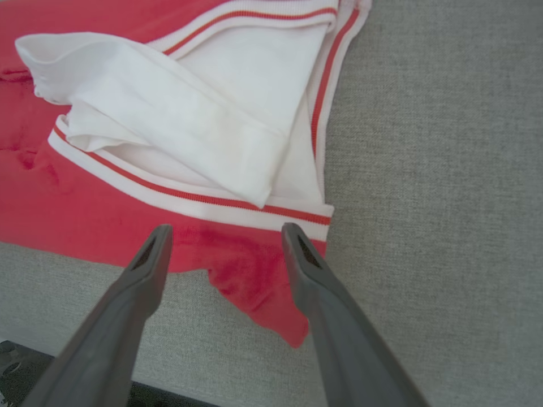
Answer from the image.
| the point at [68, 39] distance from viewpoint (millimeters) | 122 |
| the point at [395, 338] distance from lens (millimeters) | 134 |
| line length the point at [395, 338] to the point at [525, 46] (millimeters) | 153 |
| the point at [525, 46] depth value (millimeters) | 145 |
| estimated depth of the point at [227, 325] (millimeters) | 143 |
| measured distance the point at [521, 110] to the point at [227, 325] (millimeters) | 176 |
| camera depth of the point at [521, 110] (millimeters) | 140 |
